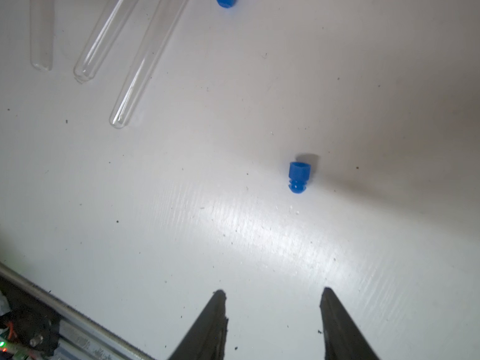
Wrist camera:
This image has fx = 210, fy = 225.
[request] If a printer prints this photo starting from its bottom edge, which of the blue stopper located at [300, 169] or the bare tube located at [142, 72] gets printed first?
[reply] the blue stopper
[request] If a gradient fades the image to black at its top edge, which of the bare tube located at [142, 72] or the blue stopper located at [300, 169] would be dimmed more?
[reply] the bare tube
[request] If a hook dragged the bare tube located at [142, 72] horizontally until it reached the nearer side edge of the picture, would it move left or right?
[reply] left
[request] If the gripper were directly over the blue stopper located at [300, 169] but should be over the bare tube located at [142, 72], which way should it shift to correct the error, right or left?
[reply] left
